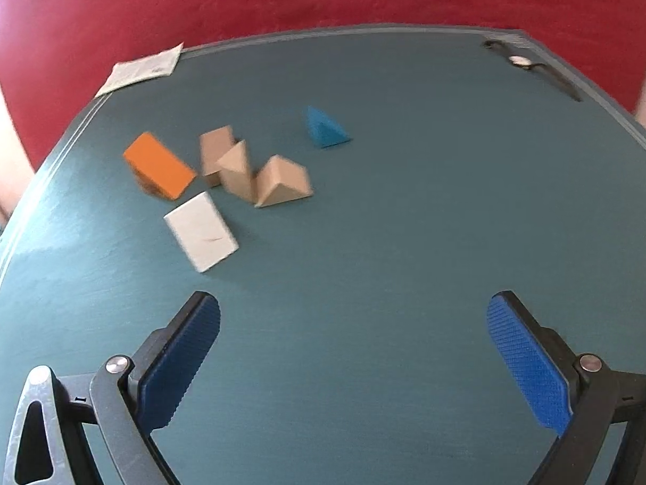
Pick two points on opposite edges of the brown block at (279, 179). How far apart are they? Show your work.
Actual span ≈ 3.3 cm
Opposite edges: (274, 155), (284, 201)
Span in pixels = sqrt((284 - 274)^2 + (201 - 155)^2) = 47 px
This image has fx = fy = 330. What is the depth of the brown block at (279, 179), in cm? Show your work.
Depth = focal length * actual span / span in pixels = 330 * 3.3 / 47 = 23.2 cm
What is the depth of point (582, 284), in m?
0.17
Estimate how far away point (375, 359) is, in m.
0.15
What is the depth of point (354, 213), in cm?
21.4
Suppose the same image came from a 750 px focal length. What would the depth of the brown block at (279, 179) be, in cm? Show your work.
Depth = focal length * actual span / span in pixels = 750 * 3.3 / 47 = 52.7 cm
